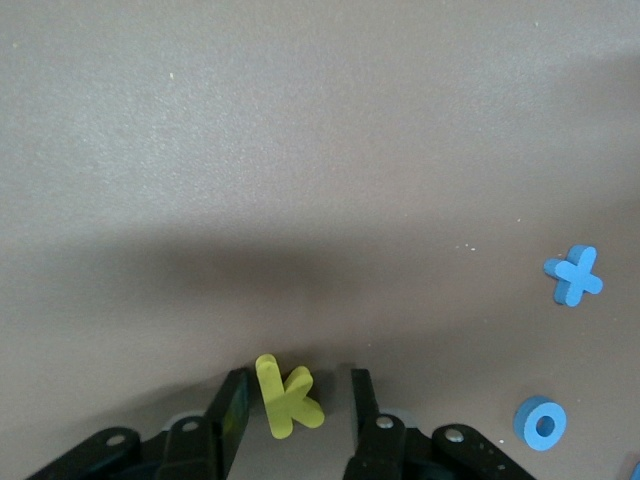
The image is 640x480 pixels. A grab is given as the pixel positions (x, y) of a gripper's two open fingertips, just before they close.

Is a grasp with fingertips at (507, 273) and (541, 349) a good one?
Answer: No

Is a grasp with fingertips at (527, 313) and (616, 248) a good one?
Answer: Yes

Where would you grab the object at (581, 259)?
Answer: [[558, 319], [576, 226]]

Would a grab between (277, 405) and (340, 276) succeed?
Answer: No

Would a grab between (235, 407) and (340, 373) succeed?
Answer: Yes

